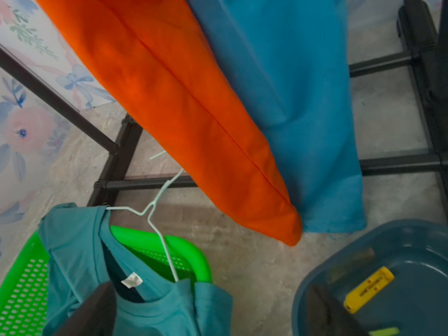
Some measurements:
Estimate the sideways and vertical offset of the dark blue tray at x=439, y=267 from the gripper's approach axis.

It's 8.5 inches right and 5.1 inches down in the gripper's frame.

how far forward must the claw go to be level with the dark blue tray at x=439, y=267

The dark blue tray at x=439, y=267: 4.9 inches.

